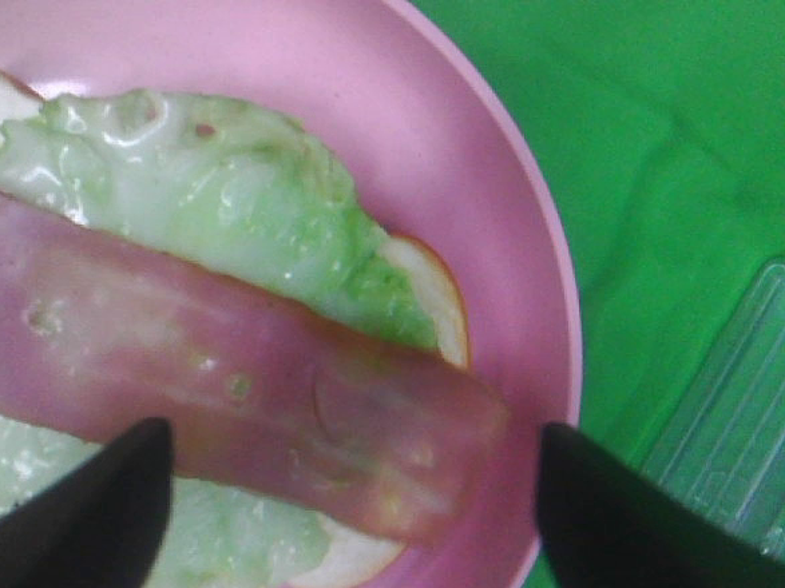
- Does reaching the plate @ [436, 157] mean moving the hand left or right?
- Right
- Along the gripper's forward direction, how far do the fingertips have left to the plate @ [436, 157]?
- 2.5 inches
